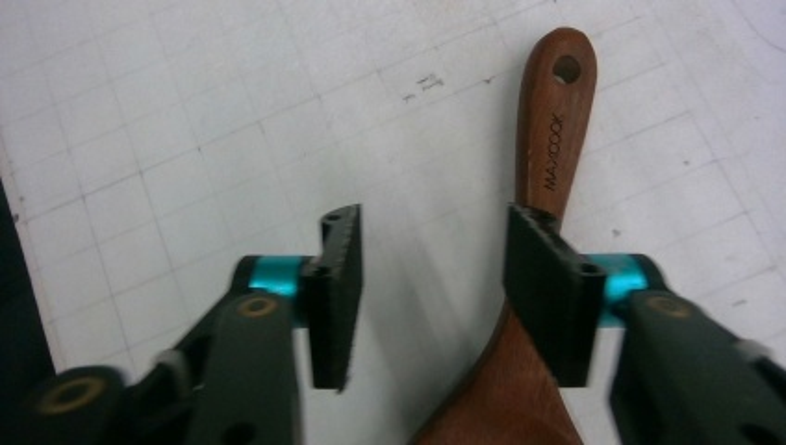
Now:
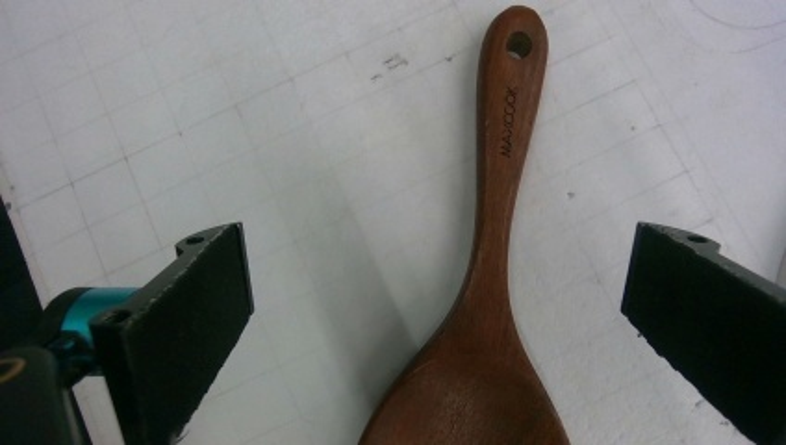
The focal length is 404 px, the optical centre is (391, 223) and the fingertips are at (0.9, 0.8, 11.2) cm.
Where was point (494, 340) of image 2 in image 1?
[531, 392]
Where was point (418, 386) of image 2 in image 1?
[444, 439]
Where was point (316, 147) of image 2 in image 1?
[341, 169]
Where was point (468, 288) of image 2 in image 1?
[503, 332]
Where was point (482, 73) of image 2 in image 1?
[525, 97]
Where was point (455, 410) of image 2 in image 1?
out of view
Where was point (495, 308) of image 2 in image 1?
[533, 358]
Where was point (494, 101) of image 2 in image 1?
[538, 128]
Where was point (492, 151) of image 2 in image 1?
[534, 183]
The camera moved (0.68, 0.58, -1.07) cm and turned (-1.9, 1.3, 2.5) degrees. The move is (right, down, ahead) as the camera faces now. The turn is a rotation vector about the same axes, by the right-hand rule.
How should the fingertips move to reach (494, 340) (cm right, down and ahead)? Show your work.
In image 1: (531, 392)
Lens distortion: small
With the camera's turn undone = (531, 392) rotated by (1.9, -1.3, -2.5) degrees = (526, 369)
Shift in x = 526 - 494 = 32 px
Pixels from centre = 526 - 391 = 135 px
Depth = (focal length * move right - pixels from centre * move ahead) / shift = (404 * 0.68 - 135 * (-1.07)) / 32 = (274.72 - (-144.45)) / 32 = 419.17 / 32 = 13.1 cm
Right of the camera = (x - centre x) * depth / focal length = (494 - 391) * 13.1 / 404 = 3.3 cm
Down from the camera = (y - centre y) * depth / focal length = (340 - 223) * 13.1 / 404 = 3.8 cm
Offset = (right, down, depth) - fingertips = (3.3, 3.8, 13.1) - (0.9, 0.8, 11.2) = (2.4, 3.0, 1.9) cm
If I closed now, would that point be between the fingertips? no
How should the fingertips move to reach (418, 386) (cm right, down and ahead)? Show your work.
In image 1: (444, 439)
Lens distortion: small
With the camera's turn undone = (444, 439) rotated by (1.9, -1.3, -2.5) degrees = (443, 419)
Shift in y = 419 - 386 = 33 px
Pixels from centre = 419 - 223 = 196 px
Depth = (focal length * move down - pixels from centre * move ahead) / shift = (404 * 0.58 - 196 * (-1.07)) / 33 = (234.32 - (-209.72)) / 33 = 444.04 / 33 = 13.5 cm
Right of the camera = (x - centre x) * depth / focal length = (418 - 391) * 13.5 / 404 = 0.9 cm
Down from the camera = (y - centre y) * depth / focal length = (386 - 223) * 13.5 / 404 = 5.4 cm
Offset = (right, down, depth) - fingertips = (0.9, 5.4, 13.5) - (0.9, 0.8, 11.2) = (0.0, 4.6, 2.3) cm
If I closed now, would that point be between the fingertips? no
